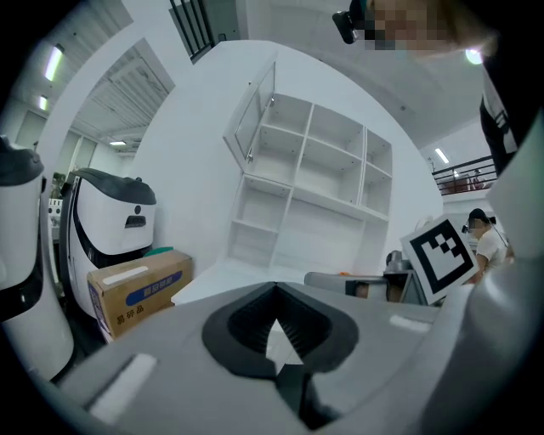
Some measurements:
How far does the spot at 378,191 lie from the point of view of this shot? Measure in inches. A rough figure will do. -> 32in
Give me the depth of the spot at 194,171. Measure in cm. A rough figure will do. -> 87cm
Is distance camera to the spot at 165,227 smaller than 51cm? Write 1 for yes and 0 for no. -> 0
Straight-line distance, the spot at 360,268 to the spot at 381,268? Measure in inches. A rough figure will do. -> 7in
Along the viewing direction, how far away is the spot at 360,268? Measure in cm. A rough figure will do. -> 82cm
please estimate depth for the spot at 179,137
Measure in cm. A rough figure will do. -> 87cm
